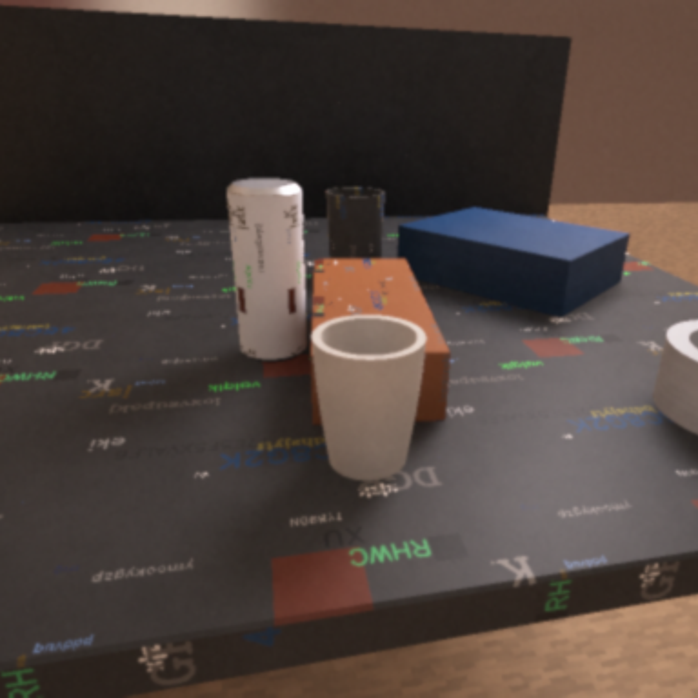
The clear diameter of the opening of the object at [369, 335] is 5.2 cm.
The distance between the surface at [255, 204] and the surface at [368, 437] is 19.5 cm.
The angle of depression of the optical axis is 24°.
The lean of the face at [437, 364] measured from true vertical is 0°.
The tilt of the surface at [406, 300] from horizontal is 0°.
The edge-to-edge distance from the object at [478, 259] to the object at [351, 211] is 1.7 cm.
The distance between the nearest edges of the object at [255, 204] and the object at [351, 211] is 17.3 cm.
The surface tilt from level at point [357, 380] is 86°.
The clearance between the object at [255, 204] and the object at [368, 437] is 11.3 cm.
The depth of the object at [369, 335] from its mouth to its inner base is 7.5 cm.
